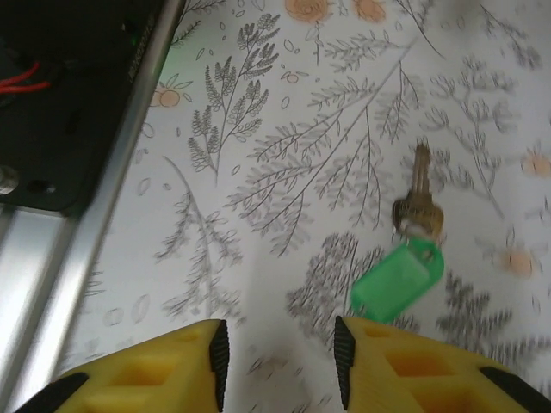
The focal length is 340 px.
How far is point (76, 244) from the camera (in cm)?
14.9
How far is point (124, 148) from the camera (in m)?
0.166
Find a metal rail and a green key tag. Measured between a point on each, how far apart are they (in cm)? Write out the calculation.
Metal rail: pixel (48, 251), depth: about 14.7 cm
Green key tag: pixel (406, 274), depth: about 15.0 cm
Difference across the image: about 16.0 cm
Depth difference = 15.0 - 14.7 = 0.3 cm
Total distance = sqrt(difference across the image^2 + depth difference^2) = sqrt(16.0^2 + 0.3^2) = 16.0 cm
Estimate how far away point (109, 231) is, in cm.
15.2
